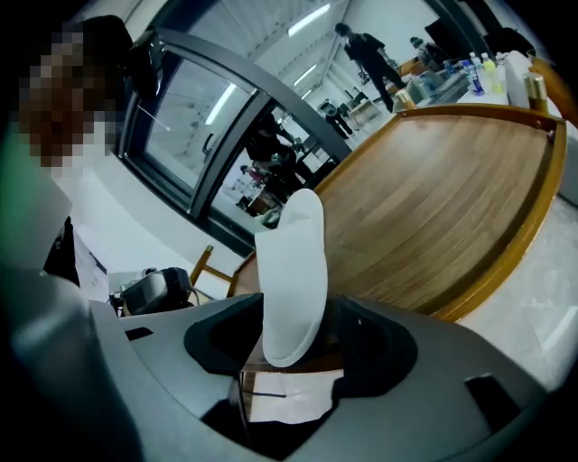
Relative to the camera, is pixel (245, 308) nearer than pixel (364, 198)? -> yes
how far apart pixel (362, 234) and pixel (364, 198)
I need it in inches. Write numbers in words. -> two inches
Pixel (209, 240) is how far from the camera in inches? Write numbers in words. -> thirty-three inches
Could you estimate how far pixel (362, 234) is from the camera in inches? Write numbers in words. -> five inches
